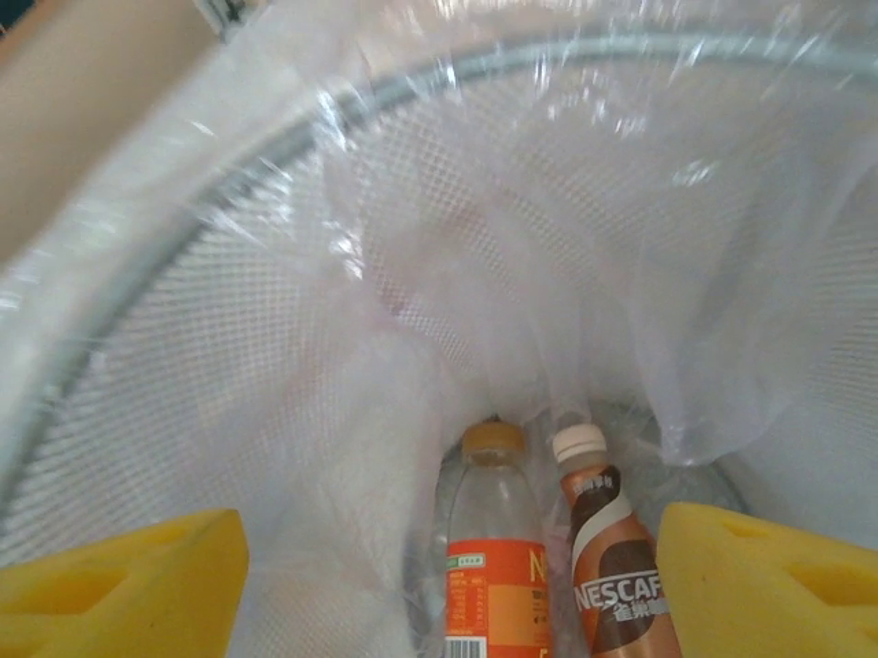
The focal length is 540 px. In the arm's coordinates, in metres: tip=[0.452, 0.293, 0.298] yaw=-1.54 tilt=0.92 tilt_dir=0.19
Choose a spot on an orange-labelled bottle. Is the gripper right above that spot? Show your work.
Orange-labelled bottle: at (497, 576)
Where the gripper would land: (538, 569)
Offset right in the image: about -0.021 m
Offset up in the image: about -0.003 m
Image right, in the arm's axes = (cos(yaw), sin(yaw)) = (cos(-1.54), sin(-1.54)) = (0.031, -1.000)
Image up, in the arm's axes = (-sin(yaw), cos(yaw)) = (1.000, 0.031)
Move = offset right * image right + offset up * image up = -0.021 * (0.031, -1.000) + (-0.003) * (1.000, 0.031) = (-0.004, 0.021) m
Target = tip + move = (0.452, 0.293) + (-0.004, 0.021) = (0.448, 0.314) m
Distance to move = sqrt((-0.004)^2 + 0.021^2) = 0.021 m
Lined up (within 0.02 m)? 0.021 >= 0.02, so no
